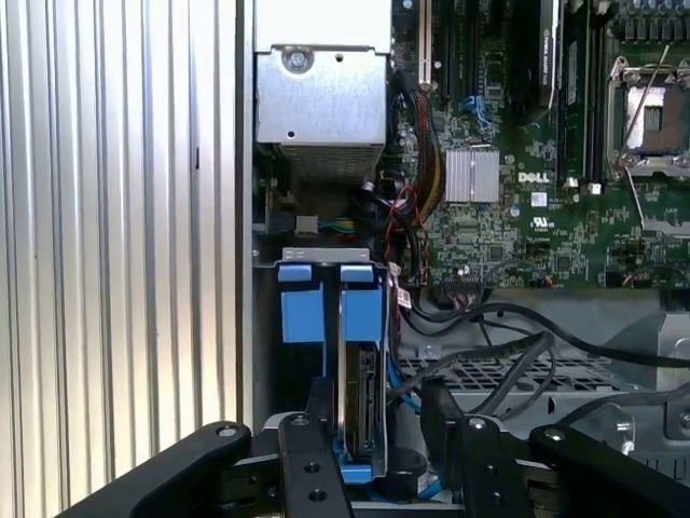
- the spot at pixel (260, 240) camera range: 225 mm
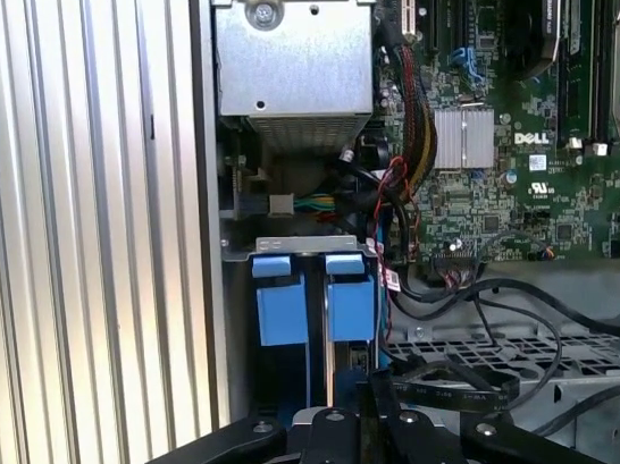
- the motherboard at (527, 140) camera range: 332 mm
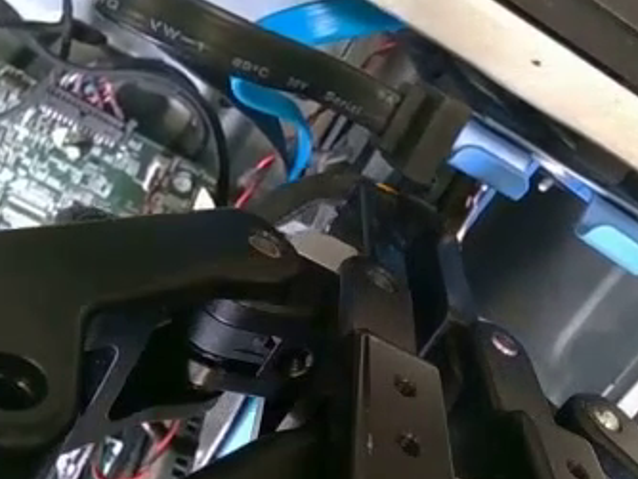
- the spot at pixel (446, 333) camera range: 130 mm
